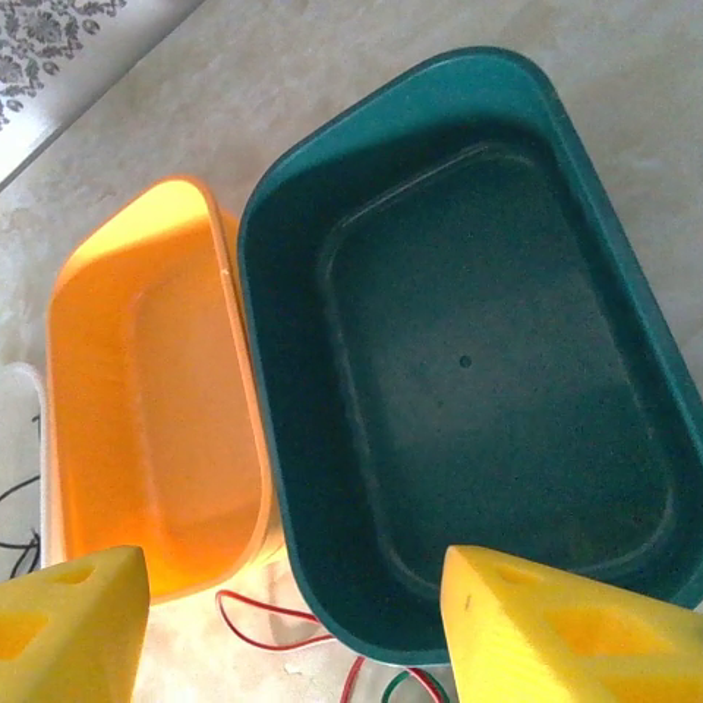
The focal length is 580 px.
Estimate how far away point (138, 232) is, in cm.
39.0
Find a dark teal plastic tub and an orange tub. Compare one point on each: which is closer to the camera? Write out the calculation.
Dark teal plastic tub: at (472, 377), depth ≈ 28.1 cm
Orange tub: at (160, 453), depth ≈ 39.6 cm
Comparison: 28.1 < 39.6
Closer: dark teal plastic tub
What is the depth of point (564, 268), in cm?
26.5
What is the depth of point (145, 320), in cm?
43.4
